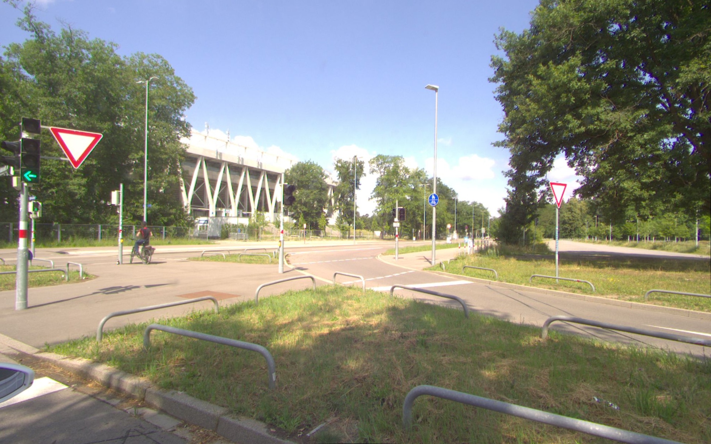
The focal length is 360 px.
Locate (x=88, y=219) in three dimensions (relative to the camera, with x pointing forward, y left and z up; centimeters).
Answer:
(3895, 2865, 95)

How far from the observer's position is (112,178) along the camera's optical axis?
42883mm

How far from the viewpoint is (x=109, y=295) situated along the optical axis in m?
8.24

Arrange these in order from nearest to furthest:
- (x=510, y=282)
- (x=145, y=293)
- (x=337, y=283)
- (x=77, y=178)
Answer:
(x=145, y=293) → (x=337, y=283) → (x=510, y=282) → (x=77, y=178)

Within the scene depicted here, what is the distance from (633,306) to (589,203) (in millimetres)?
22938

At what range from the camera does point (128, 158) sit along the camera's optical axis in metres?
48.5

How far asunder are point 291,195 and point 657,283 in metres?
12.2

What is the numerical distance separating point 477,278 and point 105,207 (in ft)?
151

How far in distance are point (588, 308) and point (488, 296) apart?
6.93 feet

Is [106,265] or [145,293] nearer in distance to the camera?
[145,293]

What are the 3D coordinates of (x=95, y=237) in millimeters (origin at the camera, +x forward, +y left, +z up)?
(38064, 27288, -908)

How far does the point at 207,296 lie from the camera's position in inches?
329

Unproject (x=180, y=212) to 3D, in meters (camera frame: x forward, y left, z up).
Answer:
(47.55, 22.97, 2.00)

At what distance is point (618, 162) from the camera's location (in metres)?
15.3

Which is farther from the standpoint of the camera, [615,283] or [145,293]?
[615,283]

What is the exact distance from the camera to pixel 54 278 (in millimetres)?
10210

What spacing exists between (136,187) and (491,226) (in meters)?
40.1

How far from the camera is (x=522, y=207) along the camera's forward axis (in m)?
31.3

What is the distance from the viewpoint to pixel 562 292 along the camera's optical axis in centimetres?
978

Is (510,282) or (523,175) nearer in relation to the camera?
(510,282)

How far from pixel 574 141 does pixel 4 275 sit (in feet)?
75.1

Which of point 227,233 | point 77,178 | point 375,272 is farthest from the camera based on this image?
point 227,233

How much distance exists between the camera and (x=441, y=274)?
14.2 meters
